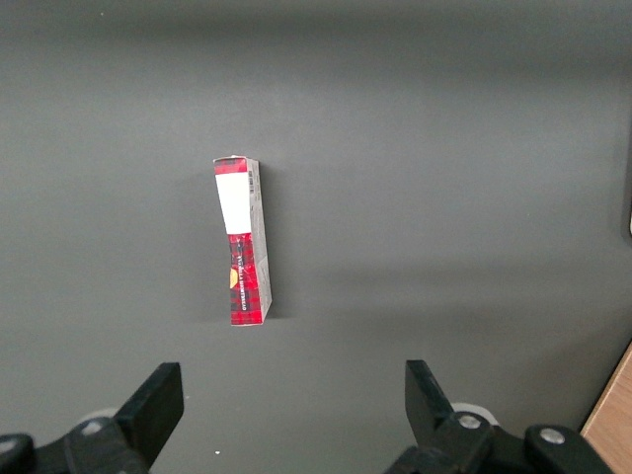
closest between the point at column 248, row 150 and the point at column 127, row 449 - the point at column 127, row 449
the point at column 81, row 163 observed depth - 20 inches
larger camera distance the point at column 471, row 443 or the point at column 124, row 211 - the point at column 124, row 211
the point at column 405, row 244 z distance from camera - 21 inches
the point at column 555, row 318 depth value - 22 inches
